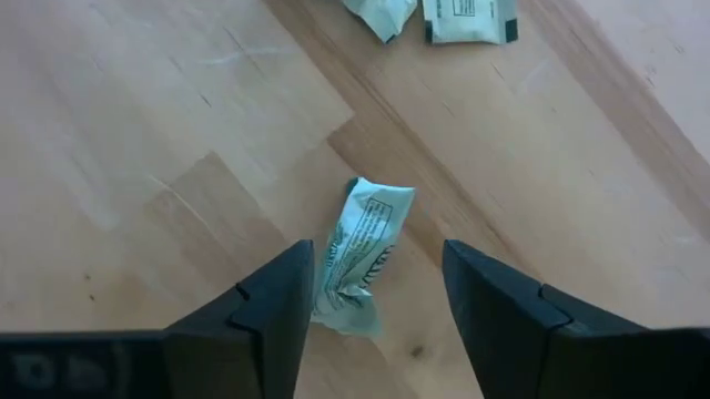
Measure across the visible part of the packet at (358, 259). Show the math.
True size ≈ 4.7 cm
Edge pixels: (342, 331), (377, 184)
Size in pixels = √((377 - 342)² + (331 - 184)²) = 151 px
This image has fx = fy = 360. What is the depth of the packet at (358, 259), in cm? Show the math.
Distance = focal length × true size / size in pixels = 360 × 4.7 / 151 = 11.2 cm
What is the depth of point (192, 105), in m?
0.116
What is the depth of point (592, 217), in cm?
12.2
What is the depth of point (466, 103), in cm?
12.1
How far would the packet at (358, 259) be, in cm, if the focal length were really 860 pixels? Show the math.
Distance = focal length × true size / size in pixels = 860 × 4.7 / 151 = 26.8 cm
